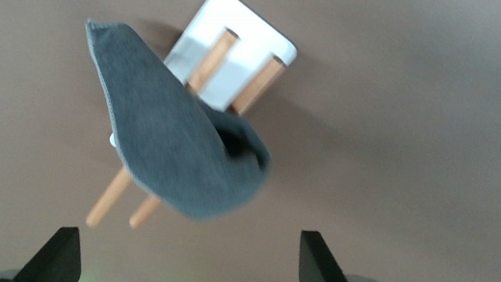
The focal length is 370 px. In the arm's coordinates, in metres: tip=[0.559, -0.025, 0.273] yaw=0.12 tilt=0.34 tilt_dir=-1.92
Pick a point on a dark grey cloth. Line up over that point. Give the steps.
Dark grey cloth: pixel (197, 156)
Spot straight below the gripper: (230, 116)
Gap right in the picture ≈ -0.014 m
Gap up in the picture ≈ -0.001 m
Picture right, in the arm's axes = (cos(yaw), sin(yaw)) = (cos(0.12), sin(0.12)) = (0.993, 0.120)
Picture up, in the arm's axes = (-sin(yaw), cos(yaw)) = (-0.120, 0.993)
Move = gap right × picture right + gap up × picture up = -0.014 × (0.993, 0.120) + (-0.001) × (-0.120, 0.993) = (-0.014, -0.003) m
Target = tip + move = (0.559, -0.025) + (-0.014, -0.003) = (0.545, -0.028) m
Distance to move = √((-0.014)² + (-0.003)²) = 0.014 m
Already lined up (within 0.02 m)? 0.014 < 0.02, so yes
